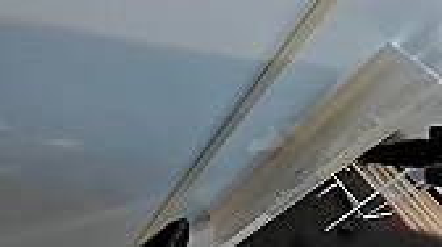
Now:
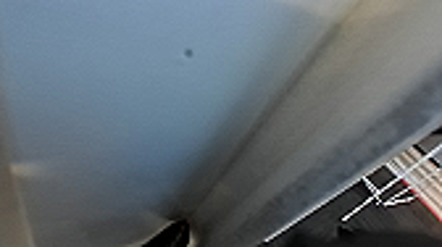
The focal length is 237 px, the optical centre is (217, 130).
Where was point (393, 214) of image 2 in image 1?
[371, 226]
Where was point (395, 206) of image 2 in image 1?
[374, 219]
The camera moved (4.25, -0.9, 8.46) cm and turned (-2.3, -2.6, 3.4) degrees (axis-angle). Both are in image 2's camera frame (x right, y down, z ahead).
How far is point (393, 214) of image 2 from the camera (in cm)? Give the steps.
In image 1: (371, 226)
Lens distortion: small
Without the rotation = (371, 226) rotated by (2.3, 2.6, -3.4) degrees = (390, 208)
Shift in y = 208 − 214 = -6 px, too small to triangulate
Estimated depth ≈ 172.8 cm
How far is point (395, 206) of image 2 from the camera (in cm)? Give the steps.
In image 1: (374, 219)
Lens distortion: small
Without the rotation = (374, 219) rotated by (2.3, 2.6, -3.4) degrees = (393, 201)
Shift in y = 201 − 206 = -5 px, too small to triangulate
Estimated depth ≈ 180.4 cm
